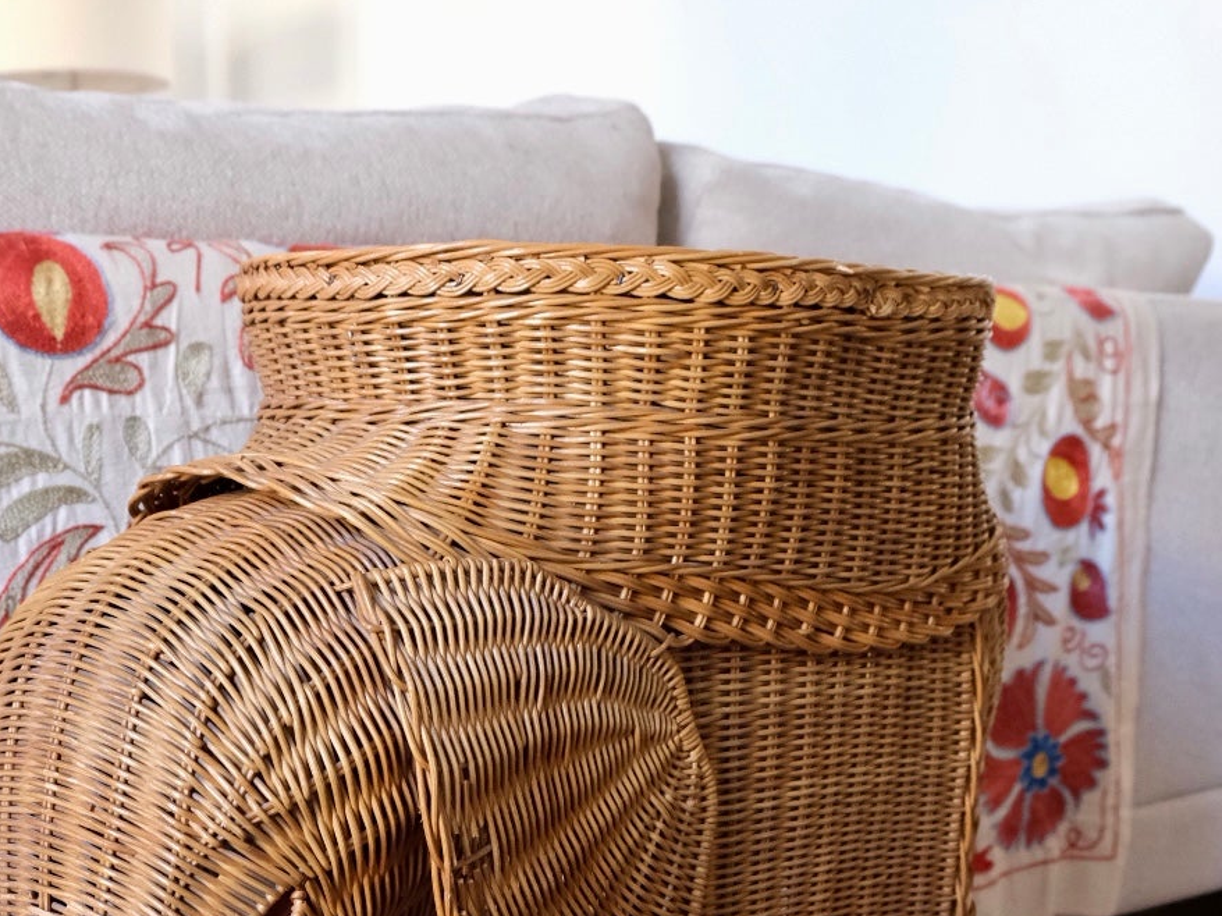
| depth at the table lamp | 9.5 ft. |
